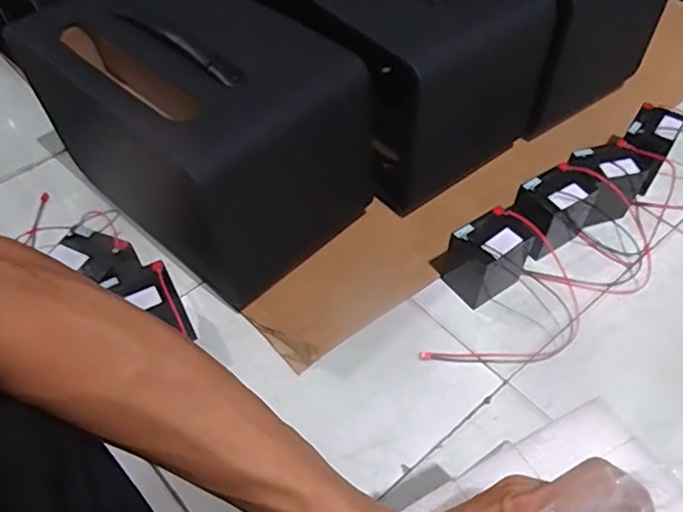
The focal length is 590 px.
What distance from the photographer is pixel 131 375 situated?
0.255 meters

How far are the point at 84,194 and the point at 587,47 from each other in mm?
816

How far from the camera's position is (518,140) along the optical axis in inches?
39.28

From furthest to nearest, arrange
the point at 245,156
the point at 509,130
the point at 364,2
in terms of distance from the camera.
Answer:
the point at 509,130 → the point at 364,2 → the point at 245,156

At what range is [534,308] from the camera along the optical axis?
2.681 feet

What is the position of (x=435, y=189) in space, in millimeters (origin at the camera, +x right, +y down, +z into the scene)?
(147, -101, 930)

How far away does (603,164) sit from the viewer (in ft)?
2.768

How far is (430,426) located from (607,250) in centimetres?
39.7

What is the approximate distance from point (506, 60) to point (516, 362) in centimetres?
41.0

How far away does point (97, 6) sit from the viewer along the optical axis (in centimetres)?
79.9

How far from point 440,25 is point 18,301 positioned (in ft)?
2.189

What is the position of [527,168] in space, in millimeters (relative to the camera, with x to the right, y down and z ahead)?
(303, -141, 971)

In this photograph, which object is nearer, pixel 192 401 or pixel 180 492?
pixel 192 401

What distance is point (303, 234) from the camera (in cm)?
82.0

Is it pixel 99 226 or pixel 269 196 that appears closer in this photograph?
pixel 269 196

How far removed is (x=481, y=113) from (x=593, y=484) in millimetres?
682

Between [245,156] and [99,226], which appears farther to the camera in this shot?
[99,226]

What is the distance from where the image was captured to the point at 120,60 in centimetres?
80.4

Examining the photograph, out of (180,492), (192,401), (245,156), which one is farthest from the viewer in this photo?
(245,156)

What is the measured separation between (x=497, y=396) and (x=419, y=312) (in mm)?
157

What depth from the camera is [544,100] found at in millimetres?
940

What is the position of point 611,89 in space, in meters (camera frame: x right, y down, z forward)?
(0.477, -0.291, 1.062)

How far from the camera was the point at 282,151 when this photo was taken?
0.727 metres
